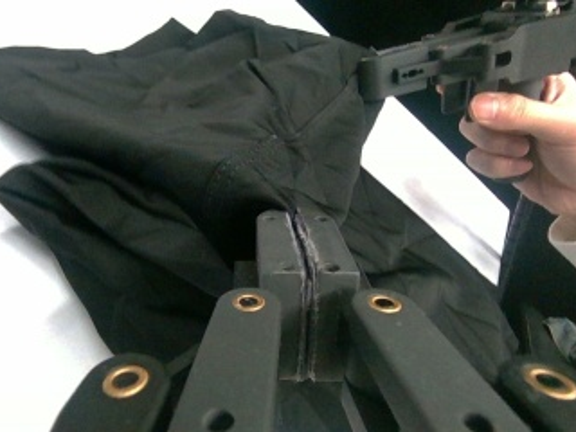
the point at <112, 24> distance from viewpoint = 0.222 metres
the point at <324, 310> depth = 0.080 metres
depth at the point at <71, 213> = 0.125 metres
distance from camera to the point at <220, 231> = 0.132 metres
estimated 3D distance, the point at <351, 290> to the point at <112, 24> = 0.223 metres
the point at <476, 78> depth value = 0.233 metres
